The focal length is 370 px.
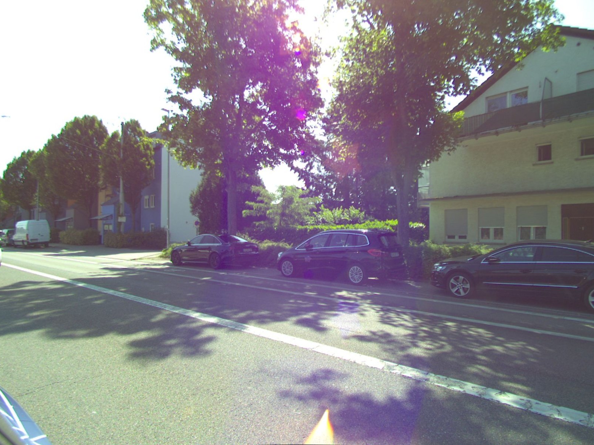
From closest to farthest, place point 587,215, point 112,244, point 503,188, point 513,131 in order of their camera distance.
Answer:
1. point 587,215
2. point 513,131
3. point 503,188
4. point 112,244

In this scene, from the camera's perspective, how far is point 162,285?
33.1 ft

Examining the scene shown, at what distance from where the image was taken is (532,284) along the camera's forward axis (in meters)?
7.84

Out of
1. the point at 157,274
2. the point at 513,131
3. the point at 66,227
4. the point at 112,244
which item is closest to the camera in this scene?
the point at 157,274

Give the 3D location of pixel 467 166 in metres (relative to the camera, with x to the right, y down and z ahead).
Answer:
(8.80, -2.82, 19.02)

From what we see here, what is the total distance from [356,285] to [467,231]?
1098 centimetres

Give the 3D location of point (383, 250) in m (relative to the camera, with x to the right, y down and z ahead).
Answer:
(2.47, 0.77, 10.55)

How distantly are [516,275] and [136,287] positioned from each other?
895 centimetres

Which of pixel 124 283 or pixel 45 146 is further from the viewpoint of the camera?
pixel 45 146

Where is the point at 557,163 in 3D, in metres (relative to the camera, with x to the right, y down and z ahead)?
(11.33, -2.50, 15.97)

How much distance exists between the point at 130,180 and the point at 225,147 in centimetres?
1749

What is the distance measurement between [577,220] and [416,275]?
8844 mm

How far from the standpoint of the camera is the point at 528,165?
1686cm

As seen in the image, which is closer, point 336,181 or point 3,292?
point 3,292

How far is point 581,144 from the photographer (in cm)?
1548

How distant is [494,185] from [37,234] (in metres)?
38.5

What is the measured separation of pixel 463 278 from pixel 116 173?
31.3 meters

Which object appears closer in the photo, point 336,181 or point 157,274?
point 157,274

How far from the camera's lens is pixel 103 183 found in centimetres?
3915

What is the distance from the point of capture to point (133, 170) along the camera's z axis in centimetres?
3130

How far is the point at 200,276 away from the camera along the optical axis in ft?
42.3

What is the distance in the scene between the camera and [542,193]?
615 inches

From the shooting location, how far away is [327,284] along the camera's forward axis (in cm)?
1116
